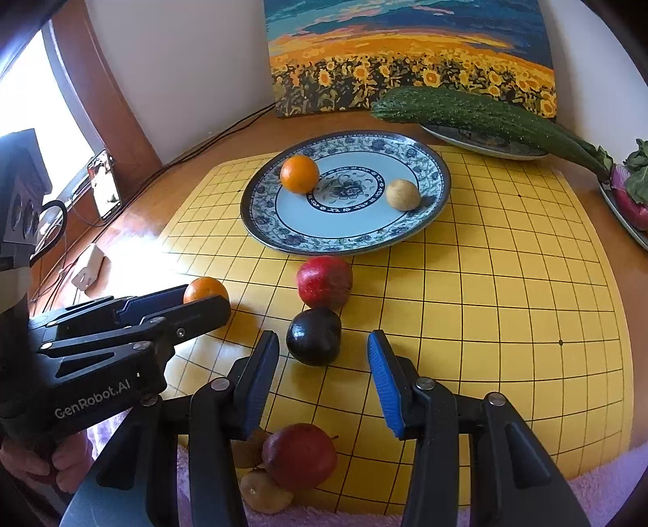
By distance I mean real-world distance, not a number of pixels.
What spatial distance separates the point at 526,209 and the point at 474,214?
0.187ft

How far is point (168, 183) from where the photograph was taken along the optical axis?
0.361 meters

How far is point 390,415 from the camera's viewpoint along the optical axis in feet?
0.247

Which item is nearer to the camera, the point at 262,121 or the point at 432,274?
the point at 432,274

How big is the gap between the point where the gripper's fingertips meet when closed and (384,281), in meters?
0.051

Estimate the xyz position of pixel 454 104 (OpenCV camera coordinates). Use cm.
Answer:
(13.1, -16.9, 18.4)

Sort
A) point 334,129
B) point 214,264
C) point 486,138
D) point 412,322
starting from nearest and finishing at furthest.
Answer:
1. point 412,322
2. point 214,264
3. point 486,138
4. point 334,129

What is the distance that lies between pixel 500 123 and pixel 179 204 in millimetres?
395

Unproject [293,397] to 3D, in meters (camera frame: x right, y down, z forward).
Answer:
(-0.016, 0.067, 0.120)

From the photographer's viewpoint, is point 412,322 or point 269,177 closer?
point 412,322

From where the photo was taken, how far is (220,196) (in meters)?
0.259

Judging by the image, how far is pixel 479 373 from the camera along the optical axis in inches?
4.05

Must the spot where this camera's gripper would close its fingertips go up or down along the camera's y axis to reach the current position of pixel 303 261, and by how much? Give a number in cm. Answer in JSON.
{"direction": "up", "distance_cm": 4.4}

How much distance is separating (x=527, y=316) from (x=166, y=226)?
1.168 feet

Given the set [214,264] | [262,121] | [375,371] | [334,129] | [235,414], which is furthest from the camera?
[262,121]

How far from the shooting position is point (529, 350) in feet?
0.326

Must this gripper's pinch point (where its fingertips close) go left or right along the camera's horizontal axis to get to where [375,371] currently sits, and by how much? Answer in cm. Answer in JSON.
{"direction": "right", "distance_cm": 2.1}

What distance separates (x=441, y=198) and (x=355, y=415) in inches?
5.73

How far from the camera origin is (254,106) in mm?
438

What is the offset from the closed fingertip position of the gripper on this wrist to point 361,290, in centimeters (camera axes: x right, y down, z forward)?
(2.1, -2.5, 2.0)

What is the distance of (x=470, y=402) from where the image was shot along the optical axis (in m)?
0.068

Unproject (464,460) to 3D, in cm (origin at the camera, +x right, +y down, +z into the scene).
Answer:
(6.7, 9.0, 7.9)

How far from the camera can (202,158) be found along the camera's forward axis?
38.2 cm

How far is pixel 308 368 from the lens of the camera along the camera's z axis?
0.128 metres

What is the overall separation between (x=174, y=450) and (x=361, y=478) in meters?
0.084

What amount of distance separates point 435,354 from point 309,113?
0.417 metres

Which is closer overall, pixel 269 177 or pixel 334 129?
pixel 269 177
